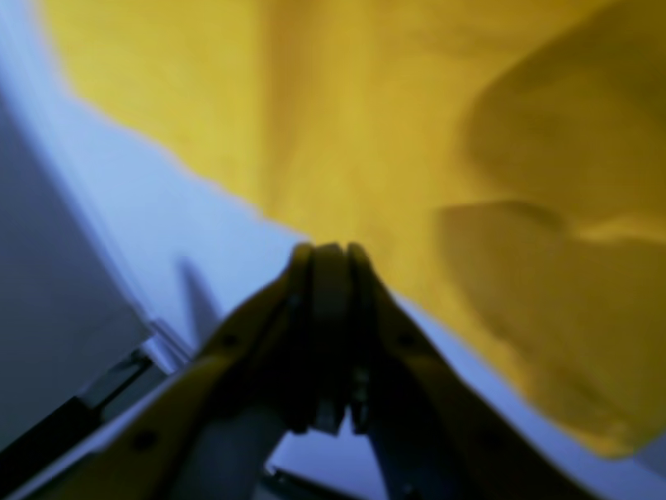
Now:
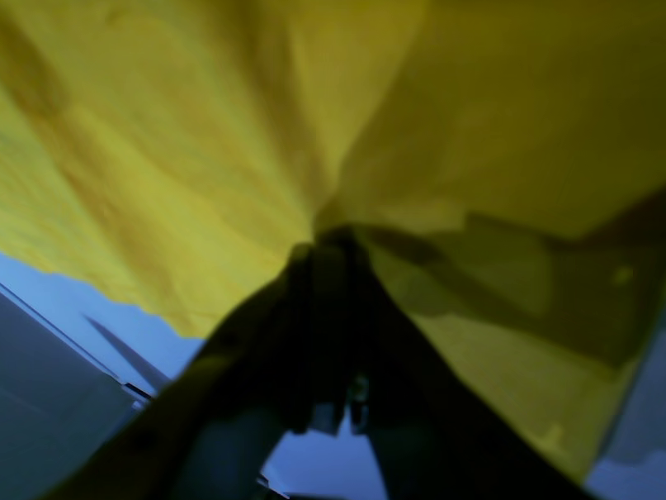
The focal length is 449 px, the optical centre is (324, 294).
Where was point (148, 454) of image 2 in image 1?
on the gripper
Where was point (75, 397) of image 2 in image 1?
[120, 307]
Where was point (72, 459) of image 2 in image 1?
[97, 363]
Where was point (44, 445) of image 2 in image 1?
[78, 342]
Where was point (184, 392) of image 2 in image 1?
on the gripper
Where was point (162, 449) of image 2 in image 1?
on the gripper
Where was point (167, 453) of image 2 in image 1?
on the gripper
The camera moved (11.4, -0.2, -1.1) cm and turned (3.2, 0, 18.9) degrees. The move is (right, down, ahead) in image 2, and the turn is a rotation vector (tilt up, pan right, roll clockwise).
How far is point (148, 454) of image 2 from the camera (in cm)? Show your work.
In image 1: it moves with the camera, so can't triangulate
Estimated depth ~ 6.2 cm
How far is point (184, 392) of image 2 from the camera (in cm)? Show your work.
In image 1: it moves with the camera, so can't triangulate
Estimated depth ~ 7.2 cm
